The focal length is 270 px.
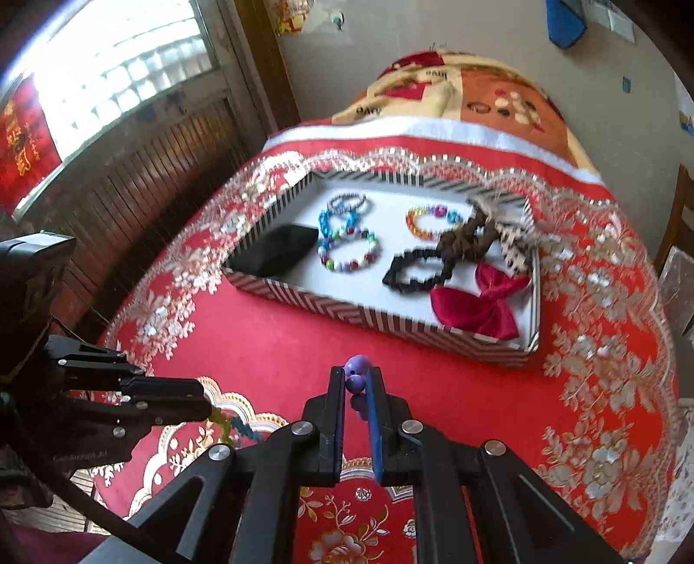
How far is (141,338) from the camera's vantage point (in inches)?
11.88

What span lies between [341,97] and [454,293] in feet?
2.55

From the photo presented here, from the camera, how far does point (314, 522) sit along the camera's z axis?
0.15 meters

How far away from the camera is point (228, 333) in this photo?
0.27 m

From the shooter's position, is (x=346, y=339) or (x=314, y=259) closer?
(x=346, y=339)

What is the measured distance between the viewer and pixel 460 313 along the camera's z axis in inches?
8.17

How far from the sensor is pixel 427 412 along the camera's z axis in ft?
0.63

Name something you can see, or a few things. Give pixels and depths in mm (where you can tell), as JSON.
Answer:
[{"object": "window", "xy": [108, 65]}, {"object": "red bow", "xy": [477, 303], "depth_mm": 212}, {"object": "black pouch", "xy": [277, 251], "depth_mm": 277}, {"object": "striped shallow box", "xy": [347, 310], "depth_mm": 232}, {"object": "purple bead bracelet", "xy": [356, 367]}, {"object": "black scrunchie", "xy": [416, 269], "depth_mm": 275}]

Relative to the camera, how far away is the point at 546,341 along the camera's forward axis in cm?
20.1

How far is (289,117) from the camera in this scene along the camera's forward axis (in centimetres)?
71.5

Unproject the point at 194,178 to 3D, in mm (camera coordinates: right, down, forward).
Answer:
(-405, -339, 557)

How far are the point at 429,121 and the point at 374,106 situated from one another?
13.4cm

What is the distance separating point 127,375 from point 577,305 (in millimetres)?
405

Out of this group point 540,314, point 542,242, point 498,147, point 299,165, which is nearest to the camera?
point 540,314

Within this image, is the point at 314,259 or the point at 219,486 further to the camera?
the point at 314,259

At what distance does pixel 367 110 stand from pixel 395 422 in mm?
562

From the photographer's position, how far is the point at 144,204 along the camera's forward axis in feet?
1.48

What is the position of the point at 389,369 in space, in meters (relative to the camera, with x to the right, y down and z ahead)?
(0.034, 0.052, 0.220)
